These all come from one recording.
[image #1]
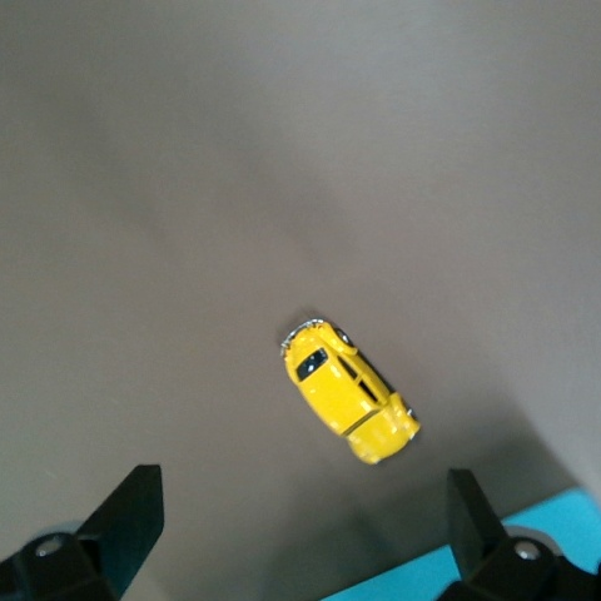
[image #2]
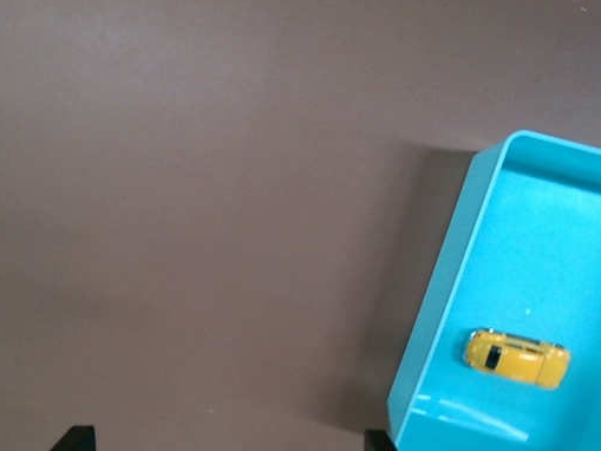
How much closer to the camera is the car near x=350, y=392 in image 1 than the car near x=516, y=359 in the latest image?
16.2 centimeters.

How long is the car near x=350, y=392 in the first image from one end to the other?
About 11.0 centimeters.

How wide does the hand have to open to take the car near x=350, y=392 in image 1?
About 4.9 centimeters.

